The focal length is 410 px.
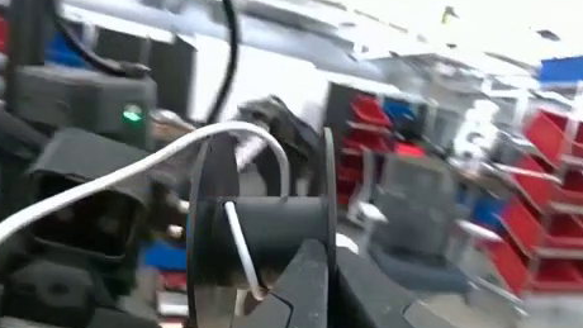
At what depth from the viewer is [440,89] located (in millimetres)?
5376

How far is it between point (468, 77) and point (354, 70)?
55.93 inches

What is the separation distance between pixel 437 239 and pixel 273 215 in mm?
2634

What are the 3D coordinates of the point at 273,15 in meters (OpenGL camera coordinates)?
(-0.223, 1.779, -5.064)

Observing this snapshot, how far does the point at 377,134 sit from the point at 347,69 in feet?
3.593

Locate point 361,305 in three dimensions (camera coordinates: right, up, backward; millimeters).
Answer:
(12, -25, -70)

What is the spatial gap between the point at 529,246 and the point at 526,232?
0.358 ft

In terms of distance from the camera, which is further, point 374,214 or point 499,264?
point 499,264

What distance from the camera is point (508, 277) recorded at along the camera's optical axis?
9.895 feet

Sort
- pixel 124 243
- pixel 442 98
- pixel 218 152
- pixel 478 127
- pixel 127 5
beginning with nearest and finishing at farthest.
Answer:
pixel 218 152 → pixel 124 243 → pixel 478 127 → pixel 127 5 → pixel 442 98

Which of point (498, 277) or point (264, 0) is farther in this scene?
point (264, 0)

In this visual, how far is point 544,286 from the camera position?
2.888 m

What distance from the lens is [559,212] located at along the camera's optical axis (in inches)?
114.38

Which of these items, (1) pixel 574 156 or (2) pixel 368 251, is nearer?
(2) pixel 368 251

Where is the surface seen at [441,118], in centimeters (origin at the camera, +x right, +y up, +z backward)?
(191.7, 57.6, -528.9)

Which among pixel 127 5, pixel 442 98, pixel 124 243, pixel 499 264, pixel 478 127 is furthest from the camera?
pixel 442 98

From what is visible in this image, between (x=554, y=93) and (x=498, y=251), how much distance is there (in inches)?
51.58

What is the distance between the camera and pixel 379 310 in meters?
0.067

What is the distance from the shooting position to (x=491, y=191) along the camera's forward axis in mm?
3372

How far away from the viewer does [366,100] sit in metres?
5.003

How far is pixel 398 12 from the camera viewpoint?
4.793m

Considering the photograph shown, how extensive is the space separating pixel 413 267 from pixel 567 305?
7.107 ft

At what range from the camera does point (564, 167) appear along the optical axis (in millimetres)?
2784
